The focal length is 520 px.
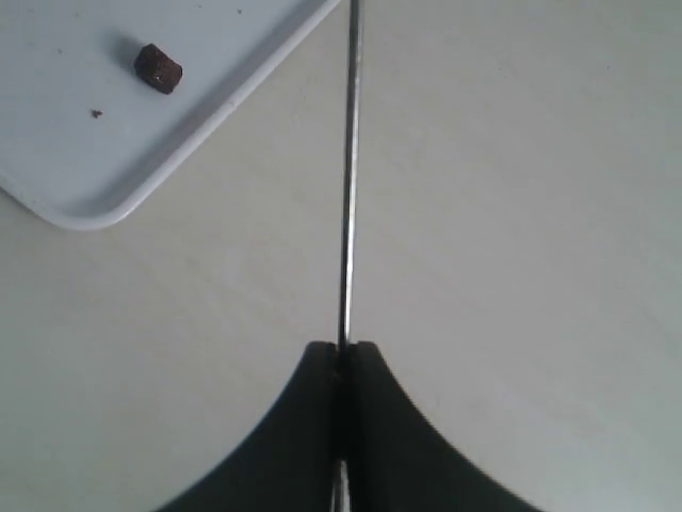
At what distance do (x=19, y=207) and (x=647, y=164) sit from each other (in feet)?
1.408

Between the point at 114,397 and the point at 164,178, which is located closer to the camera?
the point at 114,397

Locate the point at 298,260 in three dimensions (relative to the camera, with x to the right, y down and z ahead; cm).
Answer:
(-2.4, 1.4, 31.1)

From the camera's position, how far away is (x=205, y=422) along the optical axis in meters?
0.275

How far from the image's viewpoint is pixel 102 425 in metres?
0.262

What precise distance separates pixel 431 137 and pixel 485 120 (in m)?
0.048

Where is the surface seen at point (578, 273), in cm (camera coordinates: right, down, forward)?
(16.6, 2.6, 36.7)

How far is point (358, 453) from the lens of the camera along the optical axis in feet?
0.292

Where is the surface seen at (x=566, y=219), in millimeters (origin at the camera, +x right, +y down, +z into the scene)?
(162, -12, 376)

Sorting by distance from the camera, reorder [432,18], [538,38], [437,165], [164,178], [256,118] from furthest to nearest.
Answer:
[538,38] > [432,18] > [437,165] > [256,118] > [164,178]

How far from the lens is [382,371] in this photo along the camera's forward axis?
10.1cm

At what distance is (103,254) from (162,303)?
0.132ft

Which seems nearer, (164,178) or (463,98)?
(164,178)

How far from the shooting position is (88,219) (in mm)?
282

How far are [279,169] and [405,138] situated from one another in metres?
0.091

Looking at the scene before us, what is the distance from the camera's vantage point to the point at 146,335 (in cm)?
27.7

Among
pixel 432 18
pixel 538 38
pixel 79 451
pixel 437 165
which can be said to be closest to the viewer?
pixel 79 451

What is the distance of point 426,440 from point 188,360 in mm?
225

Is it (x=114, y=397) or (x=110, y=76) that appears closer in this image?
(x=114, y=397)

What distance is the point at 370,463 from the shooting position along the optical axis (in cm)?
7.2

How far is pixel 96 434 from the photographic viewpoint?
260mm

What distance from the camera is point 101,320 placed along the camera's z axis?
27.3cm

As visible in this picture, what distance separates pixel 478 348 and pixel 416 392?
0.169 ft
